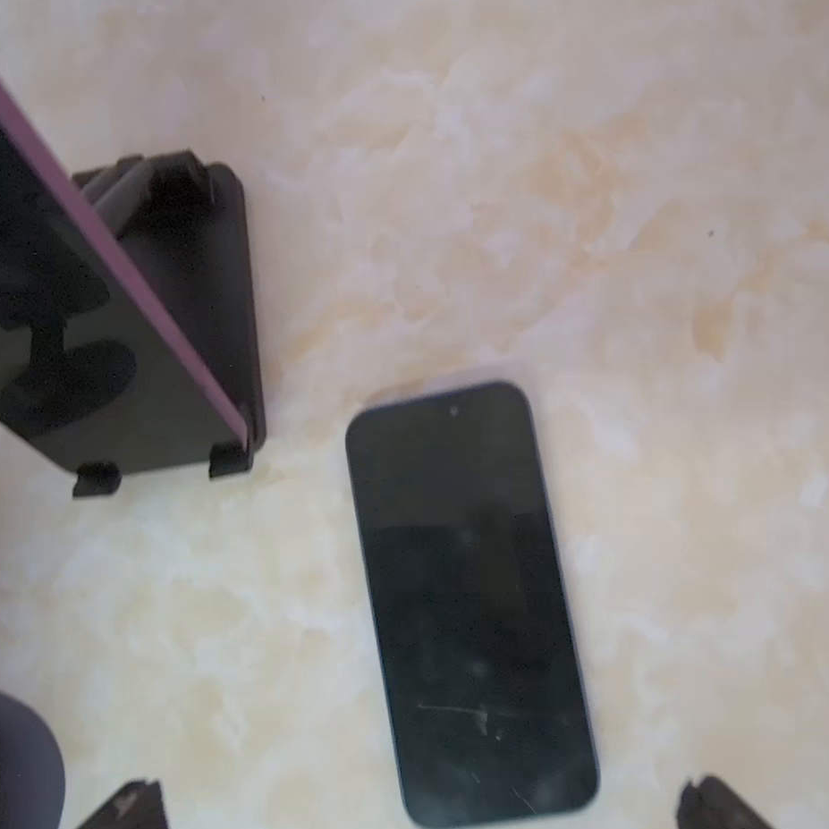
The dark blue-edged phone less wide than 5 inches? Answer yes or no. Yes
Estimate depth: the dark blue-edged phone. No need to be exact. Don't use digits. Nine inches
